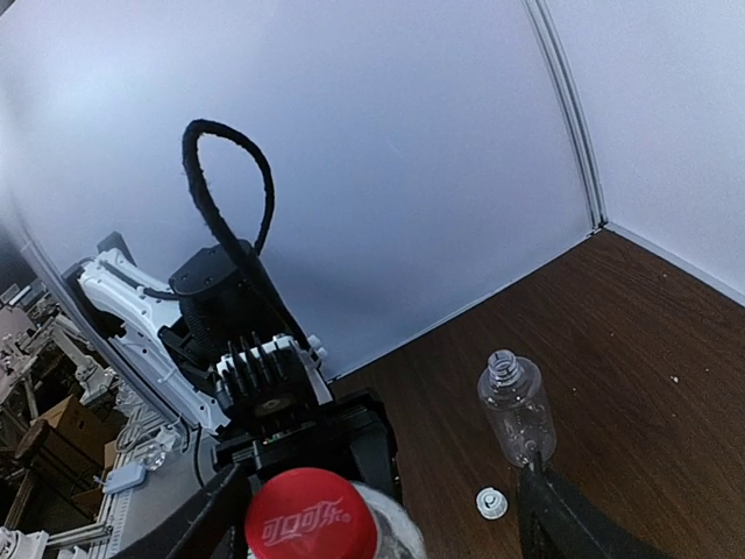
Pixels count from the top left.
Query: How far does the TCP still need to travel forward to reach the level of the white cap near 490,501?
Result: Around 18.7 cm
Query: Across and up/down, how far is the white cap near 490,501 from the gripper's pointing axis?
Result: Right by 12.3 cm, down by 29.6 cm
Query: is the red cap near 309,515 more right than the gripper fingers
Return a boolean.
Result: False
